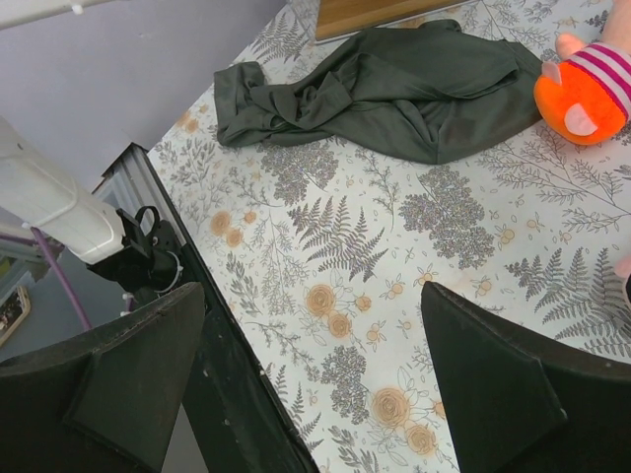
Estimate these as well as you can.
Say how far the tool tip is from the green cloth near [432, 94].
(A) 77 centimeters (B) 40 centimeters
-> (B)
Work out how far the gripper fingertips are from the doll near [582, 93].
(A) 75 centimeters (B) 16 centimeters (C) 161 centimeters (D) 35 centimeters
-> (D)
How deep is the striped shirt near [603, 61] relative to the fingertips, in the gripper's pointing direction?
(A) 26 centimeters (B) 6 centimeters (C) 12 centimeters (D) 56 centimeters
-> (A)
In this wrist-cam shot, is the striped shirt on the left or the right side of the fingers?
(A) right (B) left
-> (A)
